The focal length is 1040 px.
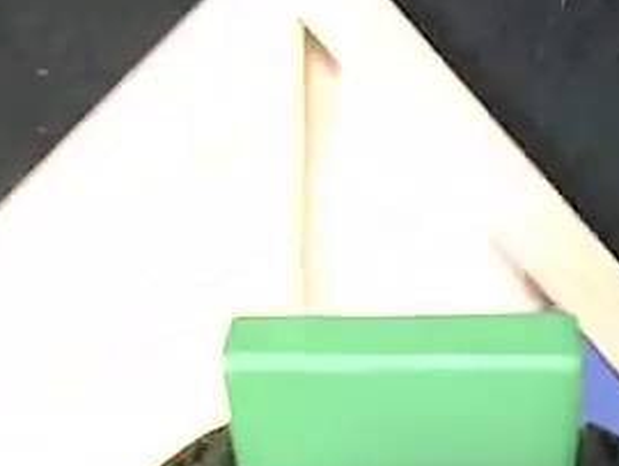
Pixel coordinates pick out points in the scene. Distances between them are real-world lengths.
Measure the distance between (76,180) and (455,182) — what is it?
56 millimetres

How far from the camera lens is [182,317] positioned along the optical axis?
16.0 centimetres

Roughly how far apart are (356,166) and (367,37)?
0.020m

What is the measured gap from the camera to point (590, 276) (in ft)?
0.511

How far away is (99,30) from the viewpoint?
159 mm

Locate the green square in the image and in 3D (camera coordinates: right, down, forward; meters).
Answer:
[397, 437], at (0.010, 0.023, 0.117)

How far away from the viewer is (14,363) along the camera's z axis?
0.163m

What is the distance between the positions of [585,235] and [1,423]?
0.095 m

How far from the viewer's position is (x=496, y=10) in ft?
0.497

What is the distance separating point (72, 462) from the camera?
16.8cm

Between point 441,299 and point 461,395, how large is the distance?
0.046 m

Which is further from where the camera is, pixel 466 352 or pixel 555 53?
pixel 555 53

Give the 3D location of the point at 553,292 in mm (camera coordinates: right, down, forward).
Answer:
(37, 9, 157)

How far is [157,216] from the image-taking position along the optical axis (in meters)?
0.157

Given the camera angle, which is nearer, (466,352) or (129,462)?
(466,352)

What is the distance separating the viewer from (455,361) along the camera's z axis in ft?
0.367

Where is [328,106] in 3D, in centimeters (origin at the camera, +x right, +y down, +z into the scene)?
(0.3, -1.9, 15.7)
